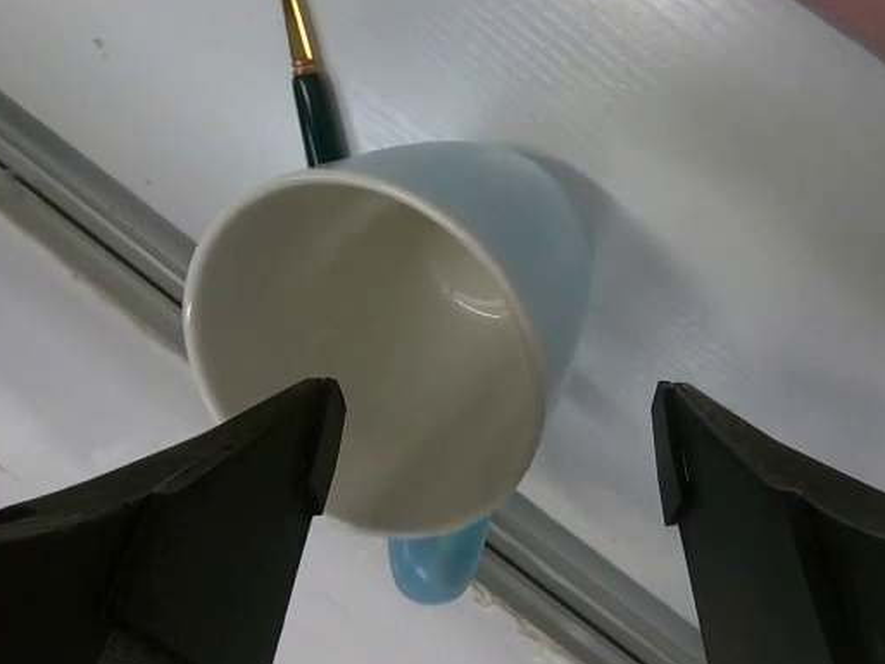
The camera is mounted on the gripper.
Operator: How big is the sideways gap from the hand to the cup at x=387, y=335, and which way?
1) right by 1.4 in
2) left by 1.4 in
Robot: 2
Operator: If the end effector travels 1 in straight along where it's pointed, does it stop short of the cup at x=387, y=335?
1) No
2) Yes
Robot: 2
